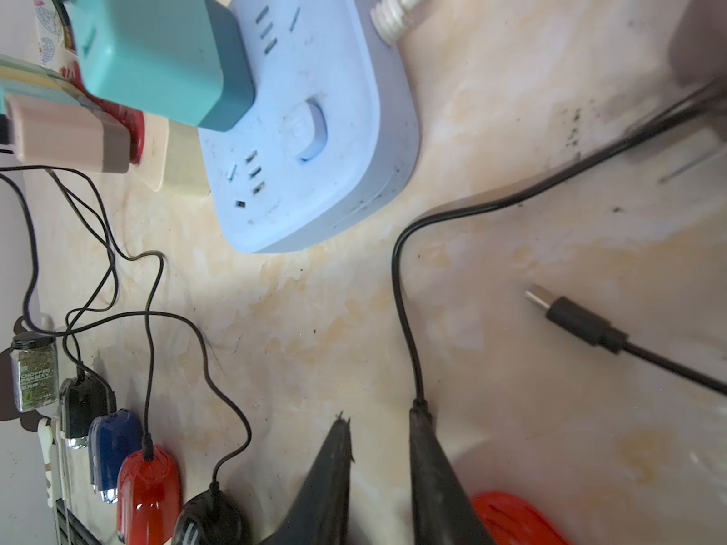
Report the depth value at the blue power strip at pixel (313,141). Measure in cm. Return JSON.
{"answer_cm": 10.1}
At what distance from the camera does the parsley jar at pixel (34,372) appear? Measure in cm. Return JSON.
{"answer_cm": 50.2}
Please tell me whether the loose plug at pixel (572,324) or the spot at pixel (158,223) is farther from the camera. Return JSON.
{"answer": "spot at pixel (158,223)"}
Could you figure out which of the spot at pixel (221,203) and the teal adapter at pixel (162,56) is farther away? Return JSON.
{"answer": "spot at pixel (221,203)"}
